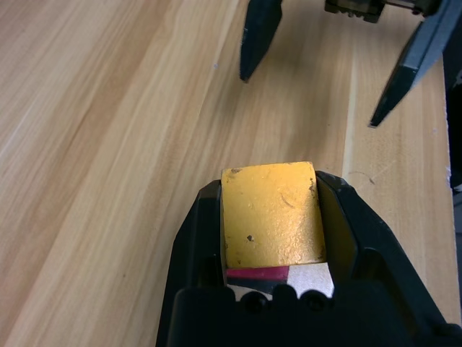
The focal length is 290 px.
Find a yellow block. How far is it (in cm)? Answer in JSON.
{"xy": [270, 204], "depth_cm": 11.8}
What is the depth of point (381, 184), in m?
0.25
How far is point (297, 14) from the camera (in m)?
0.32
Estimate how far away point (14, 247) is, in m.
0.23
